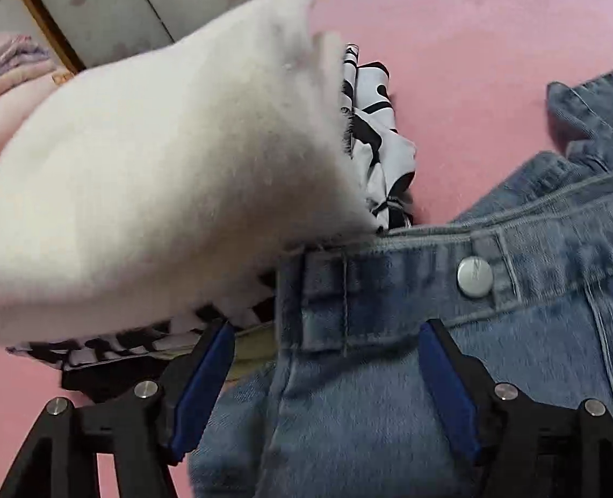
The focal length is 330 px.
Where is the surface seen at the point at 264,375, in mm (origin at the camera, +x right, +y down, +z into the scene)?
(-18, 53, 130)

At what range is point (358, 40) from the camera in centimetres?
36.6

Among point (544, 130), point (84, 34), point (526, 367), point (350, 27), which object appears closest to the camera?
point (526, 367)

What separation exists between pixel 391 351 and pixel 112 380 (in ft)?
0.521

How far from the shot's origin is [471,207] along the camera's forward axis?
0.481 ft

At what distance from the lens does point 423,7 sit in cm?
38.6

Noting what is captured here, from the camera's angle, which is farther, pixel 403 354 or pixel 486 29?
pixel 486 29

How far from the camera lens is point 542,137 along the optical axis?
0.538ft

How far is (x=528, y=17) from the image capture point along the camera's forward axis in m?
0.266

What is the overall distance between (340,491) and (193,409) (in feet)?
0.203

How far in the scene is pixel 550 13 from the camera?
259 millimetres

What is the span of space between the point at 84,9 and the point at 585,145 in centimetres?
221.2

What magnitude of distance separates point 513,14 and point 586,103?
0.263 m

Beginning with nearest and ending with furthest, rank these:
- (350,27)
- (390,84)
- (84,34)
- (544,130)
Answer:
1. (544,130)
2. (390,84)
3. (350,27)
4. (84,34)

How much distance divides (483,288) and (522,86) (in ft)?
0.651

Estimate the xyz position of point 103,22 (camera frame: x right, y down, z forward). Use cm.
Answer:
(-118.8, -127.6, 129.1)

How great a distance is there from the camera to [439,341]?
9.4 cm

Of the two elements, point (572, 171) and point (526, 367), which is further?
point (572, 171)

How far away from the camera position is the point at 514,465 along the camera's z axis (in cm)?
4.5

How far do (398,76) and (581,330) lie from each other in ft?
0.863

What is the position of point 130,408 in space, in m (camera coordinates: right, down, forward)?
(-0.043, 0.039, 0.066)

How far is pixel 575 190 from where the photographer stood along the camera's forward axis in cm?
11.5

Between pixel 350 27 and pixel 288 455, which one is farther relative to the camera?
pixel 350 27
